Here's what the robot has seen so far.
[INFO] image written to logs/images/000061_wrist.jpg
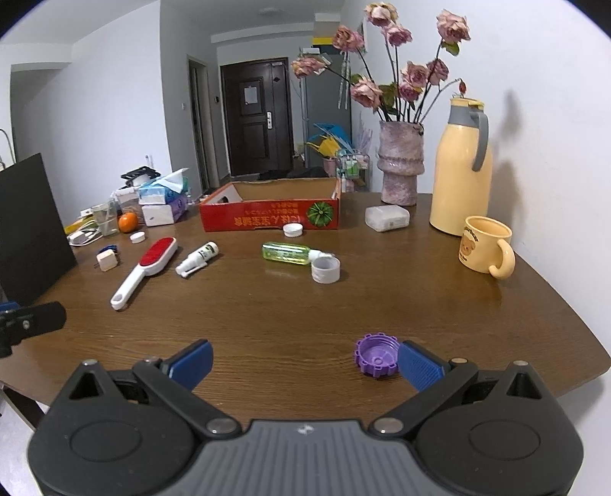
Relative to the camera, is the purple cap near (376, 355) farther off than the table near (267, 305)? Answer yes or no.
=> No.
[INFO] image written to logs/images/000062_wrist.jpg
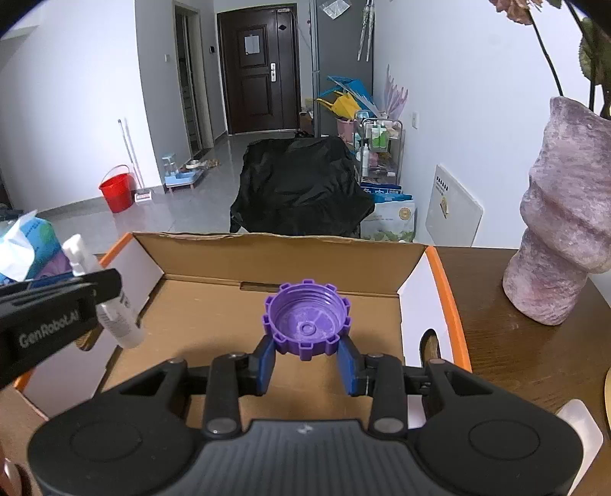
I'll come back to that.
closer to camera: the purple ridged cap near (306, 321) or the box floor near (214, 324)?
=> The purple ridged cap.
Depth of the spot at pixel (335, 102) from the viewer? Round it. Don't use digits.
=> Two hundred seven centimetres.
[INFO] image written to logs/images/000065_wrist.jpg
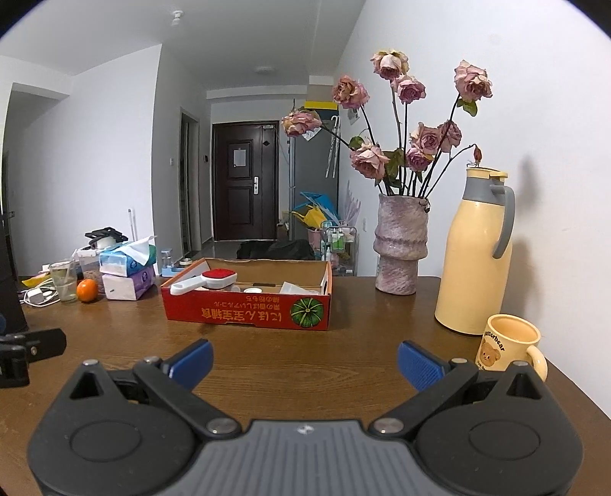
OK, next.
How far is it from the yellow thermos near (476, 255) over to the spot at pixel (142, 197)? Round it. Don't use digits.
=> Three hundred seven centimetres.
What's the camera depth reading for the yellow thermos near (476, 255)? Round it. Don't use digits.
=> Forty-five centimetres.
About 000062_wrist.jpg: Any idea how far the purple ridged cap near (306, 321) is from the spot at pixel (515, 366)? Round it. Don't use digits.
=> Twenty-three centimetres.
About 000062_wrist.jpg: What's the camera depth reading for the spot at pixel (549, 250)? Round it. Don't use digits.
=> Twenty-two centimetres.
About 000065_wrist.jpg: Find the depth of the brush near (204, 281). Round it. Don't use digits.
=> Fifty-five centimetres.
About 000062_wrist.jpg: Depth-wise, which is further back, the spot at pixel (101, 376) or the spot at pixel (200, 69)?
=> The spot at pixel (200, 69).
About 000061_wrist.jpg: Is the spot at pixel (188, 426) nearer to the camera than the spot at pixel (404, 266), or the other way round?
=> The spot at pixel (188, 426).
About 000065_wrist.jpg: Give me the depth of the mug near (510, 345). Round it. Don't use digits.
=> Thirty-two centimetres.
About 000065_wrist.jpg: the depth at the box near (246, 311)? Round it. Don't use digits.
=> Fifty-two centimetres.
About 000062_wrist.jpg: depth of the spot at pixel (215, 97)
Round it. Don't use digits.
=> Three hundred forty-six centimetres.
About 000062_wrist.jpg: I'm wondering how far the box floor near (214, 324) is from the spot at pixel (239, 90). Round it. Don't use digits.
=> Four hundred fifty-five centimetres.
